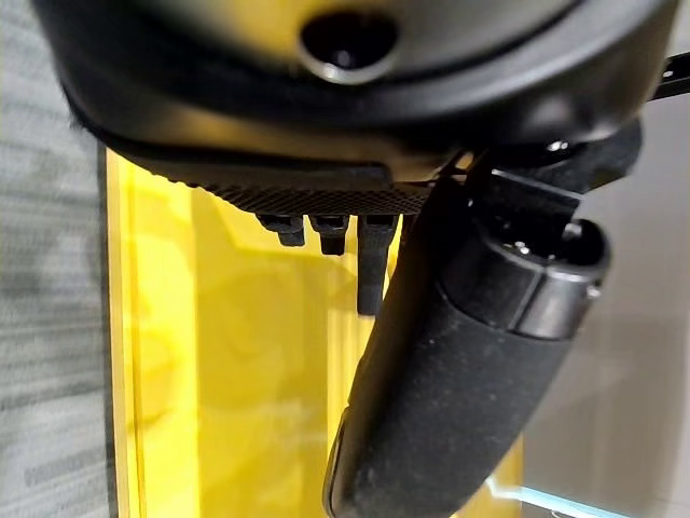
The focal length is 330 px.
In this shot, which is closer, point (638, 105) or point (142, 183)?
point (638, 105)

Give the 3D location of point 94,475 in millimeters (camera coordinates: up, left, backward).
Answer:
(-346, 455, -550)

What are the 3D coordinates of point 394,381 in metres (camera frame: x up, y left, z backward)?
(-0.022, -0.007, -0.065)

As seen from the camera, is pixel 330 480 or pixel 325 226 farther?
pixel 325 226

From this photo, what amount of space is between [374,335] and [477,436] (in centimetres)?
2.8

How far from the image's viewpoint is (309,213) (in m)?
0.09

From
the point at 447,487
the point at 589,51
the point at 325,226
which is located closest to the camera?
the point at 589,51

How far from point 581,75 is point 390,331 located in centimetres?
5.0

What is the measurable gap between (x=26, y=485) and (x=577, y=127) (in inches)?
30.38

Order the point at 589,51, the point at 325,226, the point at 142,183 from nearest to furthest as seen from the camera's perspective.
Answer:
the point at 589,51
the point at 325,226
the point at 142,183

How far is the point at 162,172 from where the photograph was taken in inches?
2.43

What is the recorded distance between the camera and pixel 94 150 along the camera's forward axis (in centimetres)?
53.8

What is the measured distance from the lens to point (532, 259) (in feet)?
0.17

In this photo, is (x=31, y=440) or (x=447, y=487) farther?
(x=31, y=440)

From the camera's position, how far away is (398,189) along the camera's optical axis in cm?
6.8

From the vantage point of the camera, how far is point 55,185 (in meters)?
0.50

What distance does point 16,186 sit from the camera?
0.47 m

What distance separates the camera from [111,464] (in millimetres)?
570

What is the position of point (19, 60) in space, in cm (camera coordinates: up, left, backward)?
(31.1, 50.3, -46.2)

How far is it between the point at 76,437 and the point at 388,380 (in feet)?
2.33

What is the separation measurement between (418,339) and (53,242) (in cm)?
66.1

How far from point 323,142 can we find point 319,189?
0.054 ft

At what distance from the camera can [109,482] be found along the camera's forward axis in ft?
1.85
